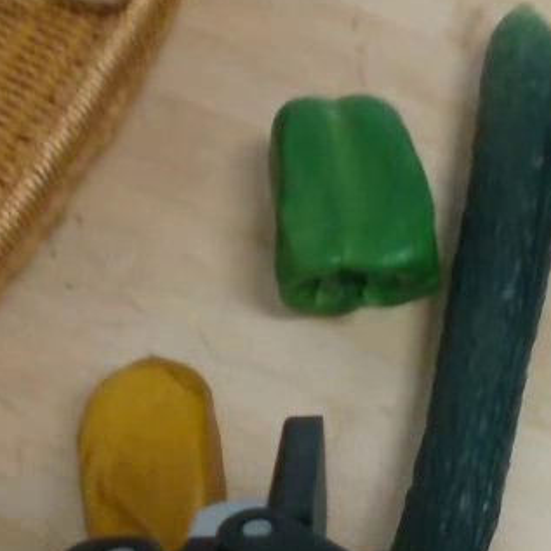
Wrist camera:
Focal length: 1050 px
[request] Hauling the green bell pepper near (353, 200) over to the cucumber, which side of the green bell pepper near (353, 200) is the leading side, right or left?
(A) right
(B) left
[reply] A
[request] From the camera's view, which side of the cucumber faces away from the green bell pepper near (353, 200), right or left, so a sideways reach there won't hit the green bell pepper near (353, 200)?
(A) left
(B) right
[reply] B
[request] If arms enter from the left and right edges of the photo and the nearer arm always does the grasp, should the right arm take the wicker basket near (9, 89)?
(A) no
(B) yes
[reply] A
